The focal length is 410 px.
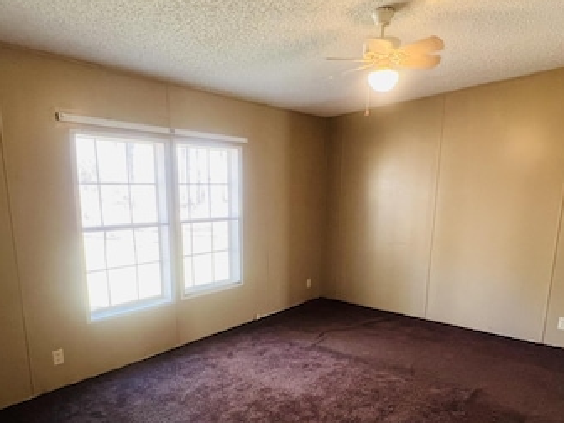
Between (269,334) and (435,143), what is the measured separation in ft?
8.92

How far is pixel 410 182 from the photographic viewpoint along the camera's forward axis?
4.69 m

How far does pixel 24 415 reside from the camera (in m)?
2.68

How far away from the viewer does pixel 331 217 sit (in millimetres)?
5472

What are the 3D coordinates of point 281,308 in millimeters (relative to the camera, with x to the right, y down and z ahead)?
(12, 1233, 4991)

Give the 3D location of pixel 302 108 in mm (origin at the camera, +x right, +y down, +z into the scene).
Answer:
(275, -1110, 4905)

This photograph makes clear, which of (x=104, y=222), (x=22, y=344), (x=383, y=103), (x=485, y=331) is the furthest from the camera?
(x=383, y=103)

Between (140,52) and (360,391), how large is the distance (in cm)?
284

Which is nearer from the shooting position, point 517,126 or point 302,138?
point 517,126

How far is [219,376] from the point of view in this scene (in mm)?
3190

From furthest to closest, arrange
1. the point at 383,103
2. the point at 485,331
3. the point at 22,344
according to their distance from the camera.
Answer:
the point at 383,103, the point at 485,331, the point at 22,344

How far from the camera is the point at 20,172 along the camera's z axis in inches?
115

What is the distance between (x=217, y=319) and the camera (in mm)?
4228

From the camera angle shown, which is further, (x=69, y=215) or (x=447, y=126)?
(x=447, y=126)

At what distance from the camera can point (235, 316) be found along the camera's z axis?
4420 mm

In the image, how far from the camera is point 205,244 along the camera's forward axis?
13.9 ft

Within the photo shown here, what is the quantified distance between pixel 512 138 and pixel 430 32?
69.4 inches

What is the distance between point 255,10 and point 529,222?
309 cm

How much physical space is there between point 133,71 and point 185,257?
161cm

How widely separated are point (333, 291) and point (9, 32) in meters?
4.14

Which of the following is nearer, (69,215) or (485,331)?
(69,215)

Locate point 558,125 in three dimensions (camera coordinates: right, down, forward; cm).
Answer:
(252, -75, 367)

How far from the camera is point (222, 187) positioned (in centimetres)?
439
